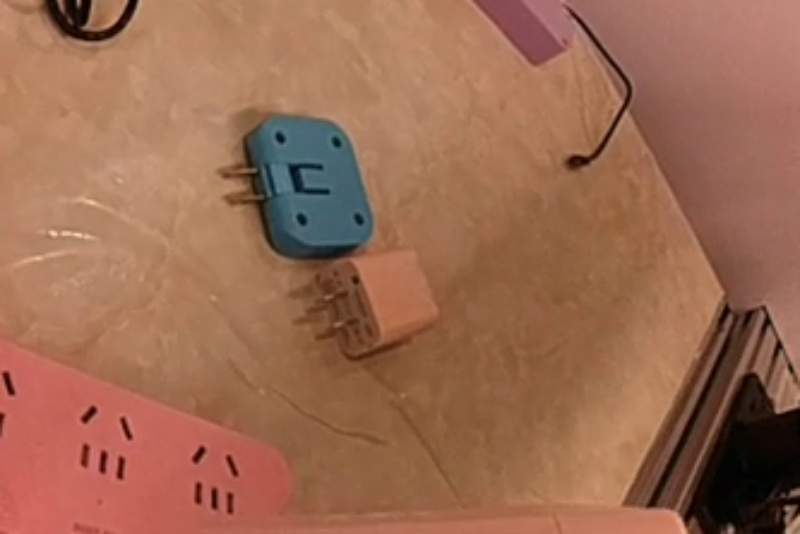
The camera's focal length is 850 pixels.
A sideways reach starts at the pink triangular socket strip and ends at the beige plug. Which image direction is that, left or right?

right

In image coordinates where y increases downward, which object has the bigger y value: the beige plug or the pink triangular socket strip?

the pink triangular socket strip

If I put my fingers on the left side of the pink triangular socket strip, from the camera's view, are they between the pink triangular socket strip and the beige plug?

no

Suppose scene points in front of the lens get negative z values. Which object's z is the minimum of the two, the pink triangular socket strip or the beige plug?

the beige plug

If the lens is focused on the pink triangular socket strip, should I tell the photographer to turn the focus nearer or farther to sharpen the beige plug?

farther

